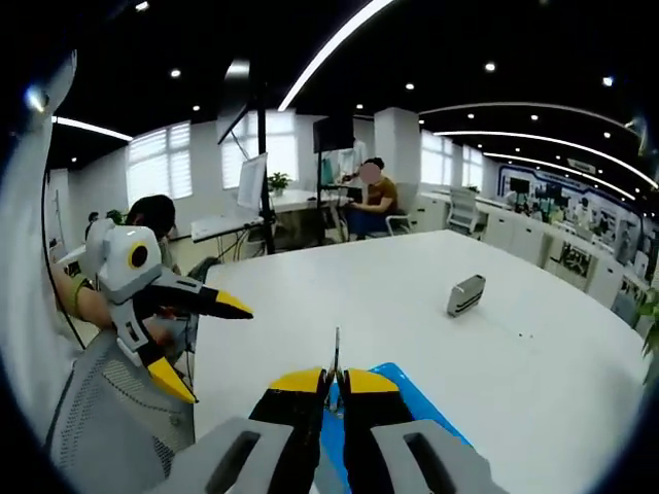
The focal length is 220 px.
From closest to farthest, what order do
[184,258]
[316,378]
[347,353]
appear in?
1. [316,378]
2. [347,353]
3. [184,258]

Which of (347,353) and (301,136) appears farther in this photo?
(301,136)

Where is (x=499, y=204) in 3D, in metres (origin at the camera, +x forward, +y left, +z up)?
(3.455, -3.517, 1.231)

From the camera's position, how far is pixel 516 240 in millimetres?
1770

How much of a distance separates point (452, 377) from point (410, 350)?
90 millimetres

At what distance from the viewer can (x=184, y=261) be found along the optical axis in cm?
263.9

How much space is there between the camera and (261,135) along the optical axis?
0.748 meters

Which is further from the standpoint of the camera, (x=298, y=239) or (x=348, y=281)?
(x=298, y=239)

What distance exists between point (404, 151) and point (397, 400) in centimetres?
400.2

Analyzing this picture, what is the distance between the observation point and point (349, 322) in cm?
40.8

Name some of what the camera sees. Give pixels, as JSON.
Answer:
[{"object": "tweezers", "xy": [336, 354]}]

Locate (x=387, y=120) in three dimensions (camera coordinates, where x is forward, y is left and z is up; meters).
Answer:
(3.177, -0.978, 2.520)

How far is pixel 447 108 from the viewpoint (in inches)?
110.58

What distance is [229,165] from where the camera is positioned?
11.648 feet

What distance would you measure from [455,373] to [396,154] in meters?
3.742

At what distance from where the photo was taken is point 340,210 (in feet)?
7.357

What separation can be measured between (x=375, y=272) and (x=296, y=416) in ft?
1.858

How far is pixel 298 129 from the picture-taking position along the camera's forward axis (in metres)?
3.781
